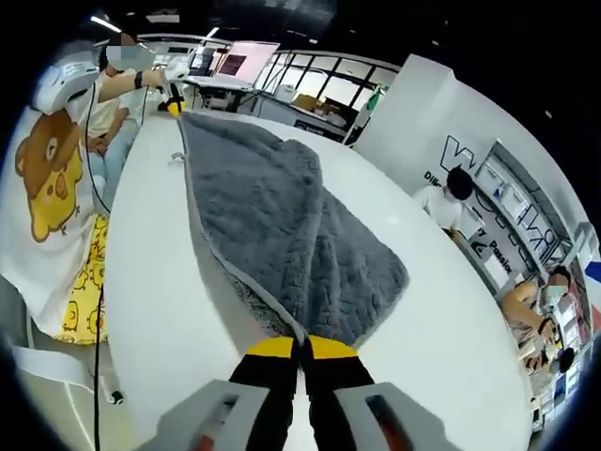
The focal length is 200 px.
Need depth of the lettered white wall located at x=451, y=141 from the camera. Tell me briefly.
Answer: I'd estimate 198.0 cm.
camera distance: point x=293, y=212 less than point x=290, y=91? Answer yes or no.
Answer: Yes.
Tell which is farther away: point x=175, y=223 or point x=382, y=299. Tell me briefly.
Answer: That would be point x=382, y=299.
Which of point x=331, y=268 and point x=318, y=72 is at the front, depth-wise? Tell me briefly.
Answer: That's point x=331, y=268.
